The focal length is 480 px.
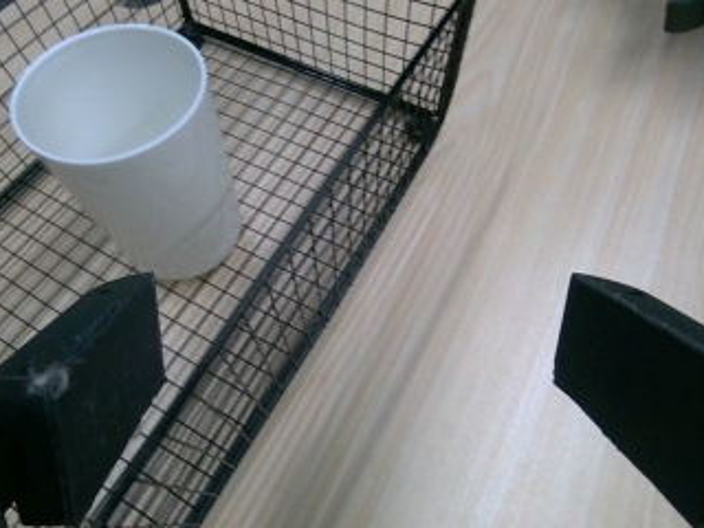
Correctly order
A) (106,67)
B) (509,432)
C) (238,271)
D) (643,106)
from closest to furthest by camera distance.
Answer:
(106,67) < (509,432) < (238,271) < (643,106)

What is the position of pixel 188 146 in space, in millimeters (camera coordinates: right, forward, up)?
(-59, 169, 43)

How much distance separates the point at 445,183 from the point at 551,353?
113mm

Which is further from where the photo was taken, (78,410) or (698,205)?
(698,205)

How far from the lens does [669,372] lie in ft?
0.240

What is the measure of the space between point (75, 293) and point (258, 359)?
4.19 inches

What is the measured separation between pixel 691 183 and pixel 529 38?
0.492 ft

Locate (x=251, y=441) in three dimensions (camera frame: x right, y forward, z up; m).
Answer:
(-0.046, 0.215, -0.081)

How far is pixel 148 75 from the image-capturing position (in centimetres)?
20.4

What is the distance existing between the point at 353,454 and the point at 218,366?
3.03 inches

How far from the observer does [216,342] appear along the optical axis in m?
0.136

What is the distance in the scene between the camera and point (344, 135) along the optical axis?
30.5 centimetres

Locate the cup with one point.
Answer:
(130, 150)

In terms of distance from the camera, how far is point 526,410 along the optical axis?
232 millimetres

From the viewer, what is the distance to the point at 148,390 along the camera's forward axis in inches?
3.31

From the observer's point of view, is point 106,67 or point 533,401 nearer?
point 106,67

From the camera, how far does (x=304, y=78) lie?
328 millimetres

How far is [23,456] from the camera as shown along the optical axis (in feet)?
0.187
